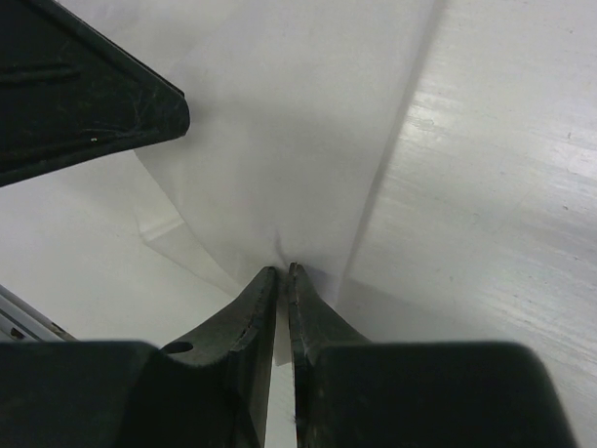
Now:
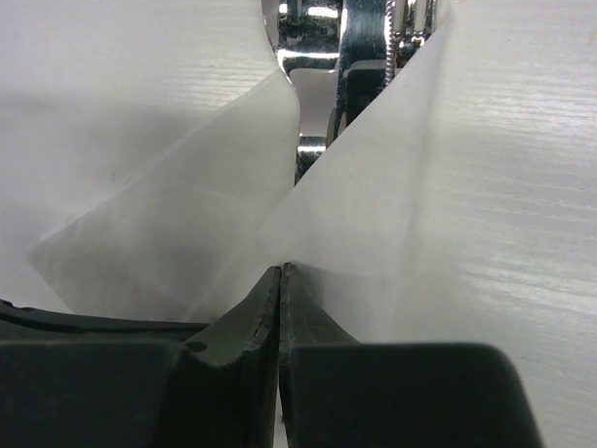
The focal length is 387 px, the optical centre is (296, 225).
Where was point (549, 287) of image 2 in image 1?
[470, 115]
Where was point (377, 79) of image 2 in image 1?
out of view
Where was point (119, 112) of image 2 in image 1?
out of view
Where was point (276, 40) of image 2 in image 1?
out of view
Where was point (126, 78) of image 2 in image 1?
out of view
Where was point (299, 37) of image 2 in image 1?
out of view
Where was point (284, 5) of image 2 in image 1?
out of view
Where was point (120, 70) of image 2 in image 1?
out of view
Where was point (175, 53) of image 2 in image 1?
out of view
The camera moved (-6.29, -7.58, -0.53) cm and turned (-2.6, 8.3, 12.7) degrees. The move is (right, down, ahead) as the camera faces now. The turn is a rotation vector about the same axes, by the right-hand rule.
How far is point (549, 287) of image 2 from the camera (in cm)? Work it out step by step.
Same point in image 1: (470, 115)
Lens distortion: small
Without the rotation = (470, 115) rotated by (2.6, -8.3, -12.7) degrees = (380, 73)
Parallax in y = 73 - 287 = -214 px
Pixels from centre = 73 - 225 = -152 px
Depth = (focal length * move down - pixels from centre * move ahead) / parallax = (387 * (-7.58) - (-152) * (-0.53)) / (-214) = (-2933.46 - 80.56) / (-214) = -3014.02 / (-214) = 14.1 cm
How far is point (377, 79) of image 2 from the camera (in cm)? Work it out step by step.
Same point in image 1: out of view, so can't triangulate
Depth by eye ~ 13.7 cm
